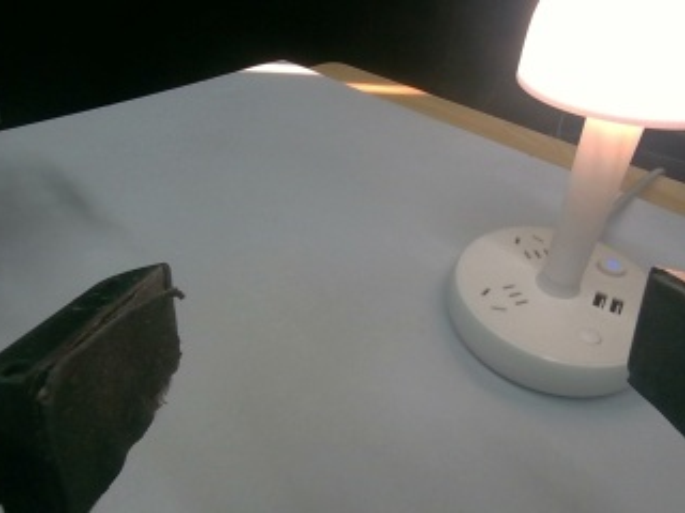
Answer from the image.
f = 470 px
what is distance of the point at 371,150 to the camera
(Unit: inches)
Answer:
around 17.7 in
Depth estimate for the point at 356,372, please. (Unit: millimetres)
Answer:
around 251 mm
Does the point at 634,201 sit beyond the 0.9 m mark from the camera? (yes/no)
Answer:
no
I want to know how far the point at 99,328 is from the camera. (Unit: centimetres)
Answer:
around 6.8 cm
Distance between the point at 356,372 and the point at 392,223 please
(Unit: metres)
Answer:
around 0.142 m
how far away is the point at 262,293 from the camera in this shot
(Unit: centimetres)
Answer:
around 29.9 cm
